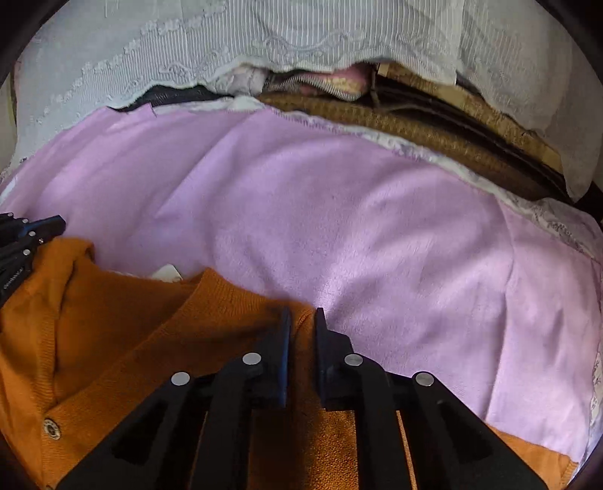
Query: Next, the distance between the surface at (x=468, y=190) and the surface at (x=358, y=412). Measure in cm. Just the number.
Result: 17.9
Query: Which is farther out, the pink sheet at (x=377, y=234) or the surface at (x=334, y=98)?
Result: surface at (x=334, y=98)
